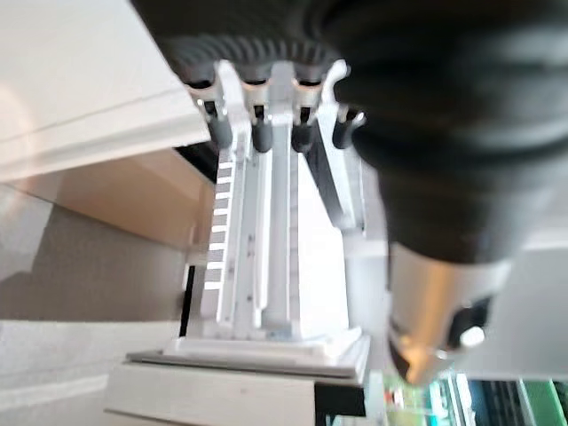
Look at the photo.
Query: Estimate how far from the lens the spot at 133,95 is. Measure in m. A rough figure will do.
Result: The spot at 133,95 sits 0.34 metres from the camera.
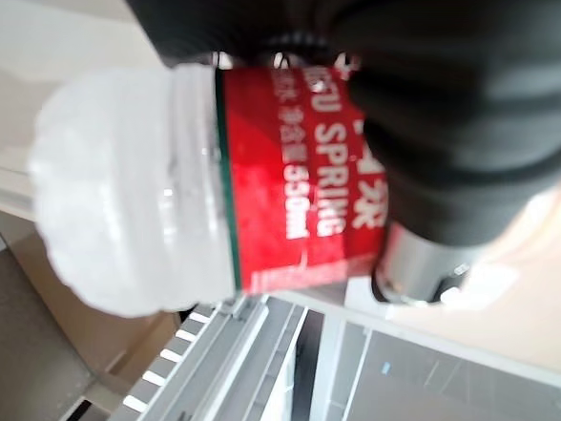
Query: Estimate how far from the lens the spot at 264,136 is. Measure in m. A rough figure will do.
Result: The spot at 264,136 sits 0.07 metres from the camera.
